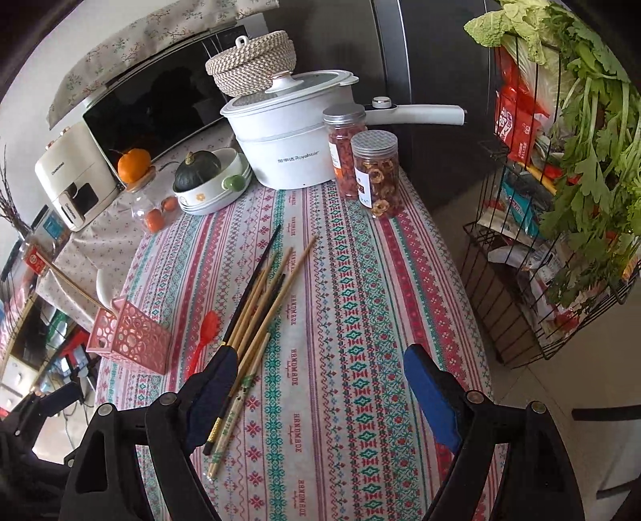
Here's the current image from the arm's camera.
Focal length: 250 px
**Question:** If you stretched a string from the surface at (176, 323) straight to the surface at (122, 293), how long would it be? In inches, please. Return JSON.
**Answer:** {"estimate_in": 7.9}

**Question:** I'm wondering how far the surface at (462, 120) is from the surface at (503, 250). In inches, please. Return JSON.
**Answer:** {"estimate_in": 9.7}

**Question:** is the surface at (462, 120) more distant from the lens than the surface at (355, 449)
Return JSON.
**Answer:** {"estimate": true}

